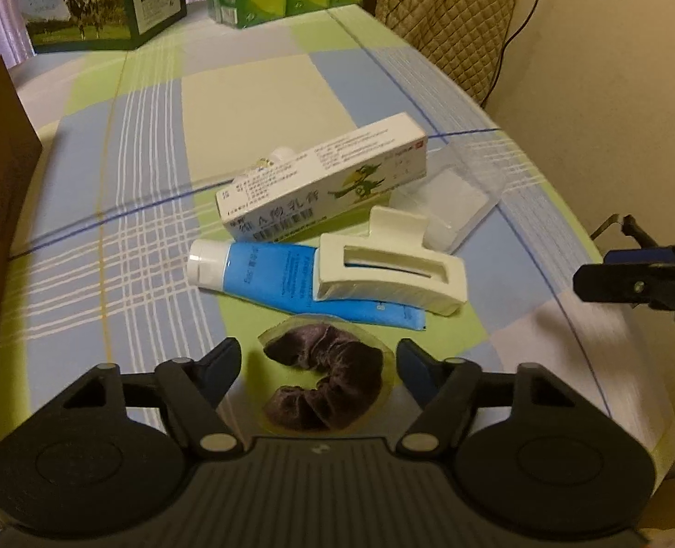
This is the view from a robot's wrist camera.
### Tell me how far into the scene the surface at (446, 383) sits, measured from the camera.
around 8.8cm

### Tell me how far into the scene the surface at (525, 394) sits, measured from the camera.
around 7.4cm

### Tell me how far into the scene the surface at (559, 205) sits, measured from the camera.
around 27.8cm

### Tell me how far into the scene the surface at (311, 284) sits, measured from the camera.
around 19.0cm

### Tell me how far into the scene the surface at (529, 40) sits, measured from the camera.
around 59.9cm

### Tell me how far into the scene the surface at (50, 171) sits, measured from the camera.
around 22.1cm

